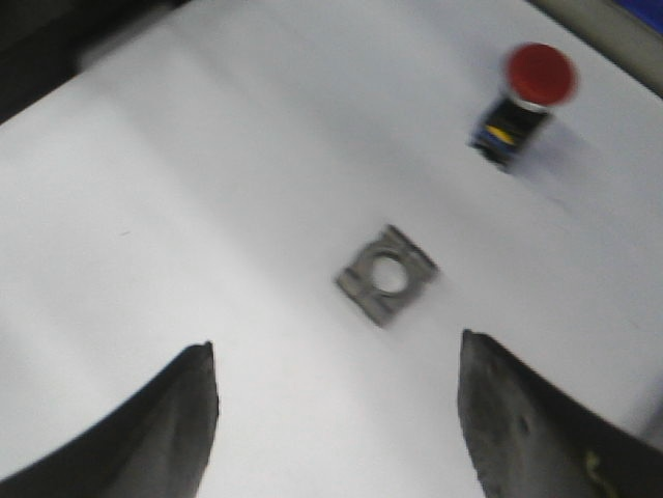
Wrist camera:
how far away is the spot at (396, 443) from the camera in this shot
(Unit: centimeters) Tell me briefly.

I'd estimate 26 cm.

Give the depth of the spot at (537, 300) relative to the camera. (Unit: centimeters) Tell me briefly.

The camera is 29 cm from the spot at (537, 300).

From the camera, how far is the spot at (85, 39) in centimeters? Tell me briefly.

Looks like 33 cm.

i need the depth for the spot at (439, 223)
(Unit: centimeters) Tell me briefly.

Its depth is about 30 cm.

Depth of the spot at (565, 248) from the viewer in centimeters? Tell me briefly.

It's 30 cm away.

